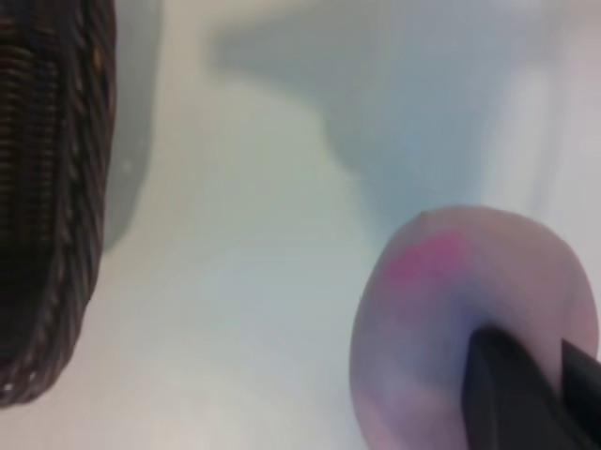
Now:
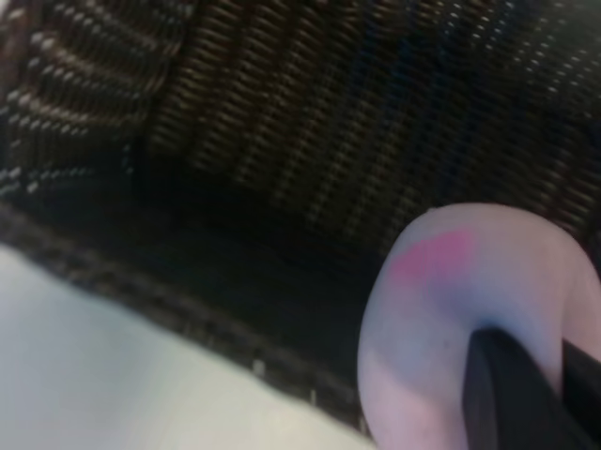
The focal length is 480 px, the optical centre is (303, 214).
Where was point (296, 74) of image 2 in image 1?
out of view
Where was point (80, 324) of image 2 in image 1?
out of view
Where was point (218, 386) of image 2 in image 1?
out of view
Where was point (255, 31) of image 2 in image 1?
out of view
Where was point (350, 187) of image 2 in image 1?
out of view
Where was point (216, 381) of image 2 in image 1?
out of view
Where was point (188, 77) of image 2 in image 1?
out of view
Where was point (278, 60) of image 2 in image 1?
out of view
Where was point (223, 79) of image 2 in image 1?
out of view
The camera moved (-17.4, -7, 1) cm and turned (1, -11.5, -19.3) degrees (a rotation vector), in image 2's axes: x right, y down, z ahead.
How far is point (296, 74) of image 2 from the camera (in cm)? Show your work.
Same point in image 1: out of view, so can't triangulate
Depth by eye ≈ 32.2 cm
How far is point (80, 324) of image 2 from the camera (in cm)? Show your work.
Same point in image 1: out of view, so can't triangulate
Depth by eye ≈ 31.7 cm
